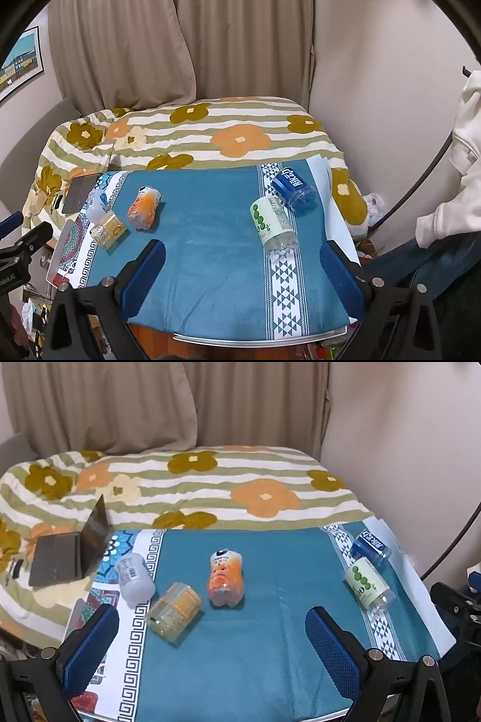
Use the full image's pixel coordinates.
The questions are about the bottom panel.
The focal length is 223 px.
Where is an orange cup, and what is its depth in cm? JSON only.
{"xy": [225, 580], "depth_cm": 34.0}
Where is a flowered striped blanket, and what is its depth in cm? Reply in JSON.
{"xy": [200, 483], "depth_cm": 98.3}
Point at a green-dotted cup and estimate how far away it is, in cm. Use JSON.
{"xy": [368, 584], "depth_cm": 32.6}
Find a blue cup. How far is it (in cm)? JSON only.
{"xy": [370, 547], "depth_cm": 38.9}
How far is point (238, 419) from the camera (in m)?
1.321
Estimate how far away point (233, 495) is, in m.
0.927
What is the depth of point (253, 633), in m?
0.334
